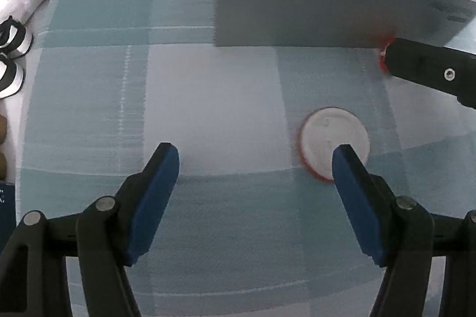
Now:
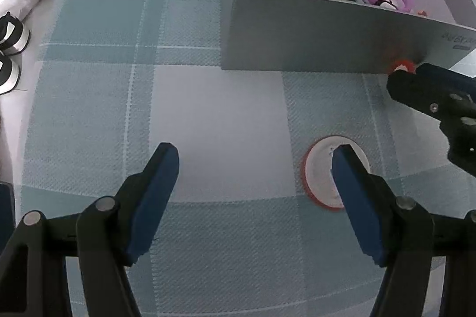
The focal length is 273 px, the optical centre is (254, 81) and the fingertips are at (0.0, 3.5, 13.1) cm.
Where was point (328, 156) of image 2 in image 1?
[324, 128]
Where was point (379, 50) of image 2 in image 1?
[372, 23]
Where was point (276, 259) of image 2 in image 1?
[274, 236]
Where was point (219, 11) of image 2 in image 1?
out of view
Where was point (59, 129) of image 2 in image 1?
[57, 114]
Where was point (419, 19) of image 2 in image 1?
out of view
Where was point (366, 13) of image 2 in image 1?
out of view
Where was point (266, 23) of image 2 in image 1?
out of view
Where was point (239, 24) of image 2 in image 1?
out of view
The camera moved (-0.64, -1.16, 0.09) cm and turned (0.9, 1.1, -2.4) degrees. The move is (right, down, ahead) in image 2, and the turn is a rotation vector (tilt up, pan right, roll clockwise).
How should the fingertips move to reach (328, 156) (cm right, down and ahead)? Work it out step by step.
Match in image 1: (324, 128)
Lens distortion: too large to triangulate
Depth by eye ≈ 14.0 cm
Right of the camera ≈ 4.0 cm
Down from the camera ≈ 4.0 cm
From the fingertips = (right, down, depth) - fingertips = (4.0, 4.0, 14.0) - (0.0, 3.5, 13.1) = (4.0, 0.5, 0.9) cm
Would the fingertips close on that exact spot? maybe
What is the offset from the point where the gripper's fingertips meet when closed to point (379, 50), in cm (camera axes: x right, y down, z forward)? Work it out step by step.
Match in image 1: (372, 23)
Lens distortion: too large to triangulate
Depth by eye ≈ 14.6 cm
Right of the camera ≈ 7.3 cm
Down from the camera ≈ -1.8 cm
From the fingertips = (right, down, depth) - fingertips = (7.3, -1.8, 14.6) - (0.0, 3.5, 13.1) = (7.3, -5.3, 1.5) cm
Would the fingertips close on that exact spot? no
